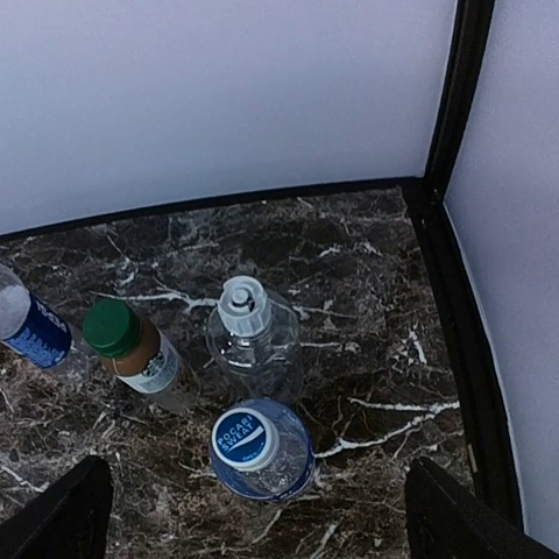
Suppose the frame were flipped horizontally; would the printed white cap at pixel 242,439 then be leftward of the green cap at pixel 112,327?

Yes.

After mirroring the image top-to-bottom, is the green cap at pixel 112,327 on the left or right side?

Left.

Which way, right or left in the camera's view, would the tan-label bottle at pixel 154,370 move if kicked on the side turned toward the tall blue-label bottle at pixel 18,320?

Right.

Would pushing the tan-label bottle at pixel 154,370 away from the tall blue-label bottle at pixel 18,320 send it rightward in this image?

Yes.

